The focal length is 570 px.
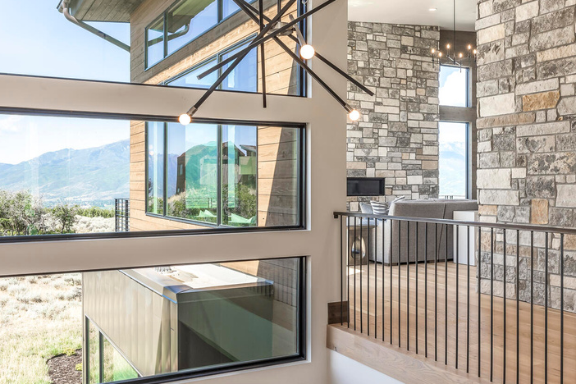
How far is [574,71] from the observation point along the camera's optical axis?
468 centimetres

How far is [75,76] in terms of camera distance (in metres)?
4.10

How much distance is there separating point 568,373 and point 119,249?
10.2ft

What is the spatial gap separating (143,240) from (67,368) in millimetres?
992

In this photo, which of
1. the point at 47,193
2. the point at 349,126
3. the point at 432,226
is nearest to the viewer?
the point at 47,193

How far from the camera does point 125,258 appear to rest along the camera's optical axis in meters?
4.25

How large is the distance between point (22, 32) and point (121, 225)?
1442mm

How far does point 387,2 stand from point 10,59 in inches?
258

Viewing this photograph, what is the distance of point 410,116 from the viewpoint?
1045 cm

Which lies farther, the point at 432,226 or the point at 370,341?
the point at 432,226

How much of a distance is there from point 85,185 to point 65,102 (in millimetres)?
574

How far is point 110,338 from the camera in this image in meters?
4.26

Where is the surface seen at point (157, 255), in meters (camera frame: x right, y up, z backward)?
(-0.96, -0.47, -4.35)

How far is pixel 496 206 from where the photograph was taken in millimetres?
5544

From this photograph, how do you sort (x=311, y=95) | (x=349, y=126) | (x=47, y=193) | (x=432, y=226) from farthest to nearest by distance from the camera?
(x=349, y=126), (x=432, y=226), (x=311, y=95), (x=47, y=193)

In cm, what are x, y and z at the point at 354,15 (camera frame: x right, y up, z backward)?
(114, 304, -980)

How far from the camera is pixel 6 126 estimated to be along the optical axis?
12.9 ft

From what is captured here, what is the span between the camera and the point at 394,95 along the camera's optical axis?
33.9 feet

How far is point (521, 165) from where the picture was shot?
17.1ft

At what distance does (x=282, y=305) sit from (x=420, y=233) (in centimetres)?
371

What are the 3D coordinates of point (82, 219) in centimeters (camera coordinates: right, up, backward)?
(-143, -19, -417)

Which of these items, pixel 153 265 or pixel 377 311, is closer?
pixel 153 265
